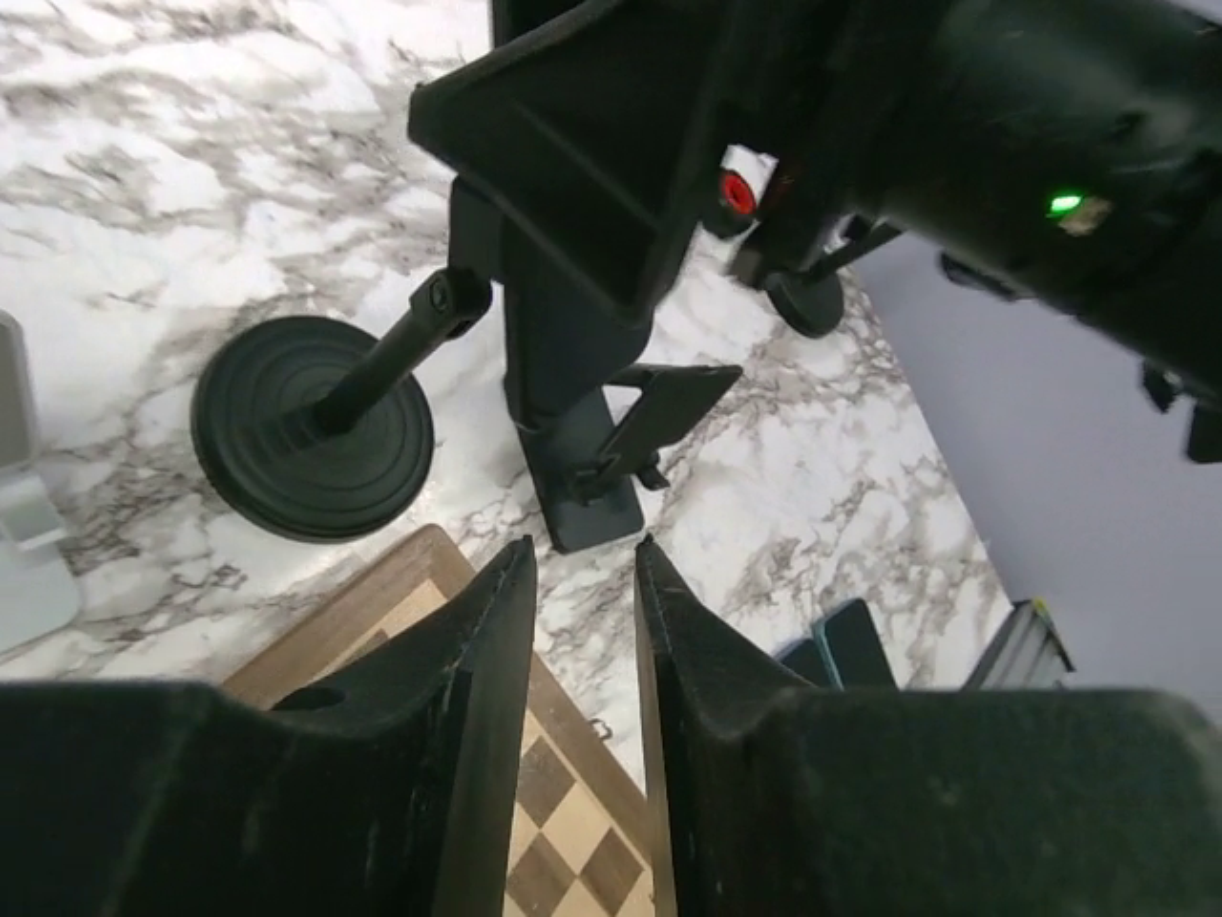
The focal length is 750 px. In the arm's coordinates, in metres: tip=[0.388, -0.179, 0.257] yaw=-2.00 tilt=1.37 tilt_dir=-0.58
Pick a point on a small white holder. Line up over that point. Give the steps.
Small white holder: at (41, 597)
Where the gripper would land: (265, 697)
Gap right in the picture ≈ -0.086 m
Gap up in the picture ≈ 0.027 m
Picture right, in the arm's axes = (cos(yaw), sin(yaw)) = (cos(-2.00), sin(-2.00)) = (-0.416, -0.909)
Picture up, in the arm's axes = (-sin(yaw), cos(yaw)) = (0.909, -0.416)
Move = gap right · picture right + gap up · picture up = -0.086 · (-0.416, -0.909) + 0.027 · (0.909, -0.416) = (0.060, 0.067) m
Target = tip + move = (0.388, -0.179) + (0.060, 0.067) = (0.448, -0.112) m
Distance to move = √(0.060² + 0.067²) = 0.090 m
Lined up before moving (within 0.02 m)? 0.090 ≥ 0.02, so no
